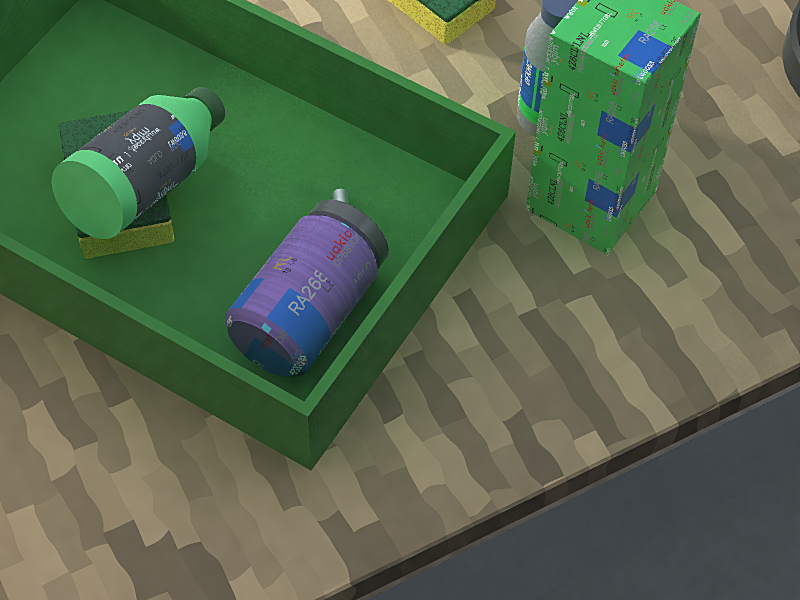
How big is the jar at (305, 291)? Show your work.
Real size ≈ 12.4 cm
Edges: (251, 361), (366, 215)
Size in the image = √((366 - 251)² + (361 - 215)²) = 186 px
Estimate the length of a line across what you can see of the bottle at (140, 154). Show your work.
Real size ≈ 5.8 cm
Edges: (115, 122), (169, 191)
Size in the image = √((169 - 115)² + (191 - 122)²) = 88 px
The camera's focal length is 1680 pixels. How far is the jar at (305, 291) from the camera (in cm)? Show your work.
Depth = focal length · real size / size in the image = 1680 · 12.4 / 186 = 112.0 cm
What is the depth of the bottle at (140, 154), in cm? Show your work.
Depth = focal length · real size / size in the image = 1680 · 5.8 / 88 = 110.7 cm
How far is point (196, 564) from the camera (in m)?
1.06
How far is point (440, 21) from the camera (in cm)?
127.0
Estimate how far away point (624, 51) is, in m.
1.04
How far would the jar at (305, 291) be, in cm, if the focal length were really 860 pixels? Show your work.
Depth = focal length · real size / size in the image = 860 · 12.4 / 186 = 57.3 cm
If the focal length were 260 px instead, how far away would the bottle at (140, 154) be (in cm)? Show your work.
Depth = focal length · real size / size in the image = 260 · 5.8 / 88 = 17.1 cm
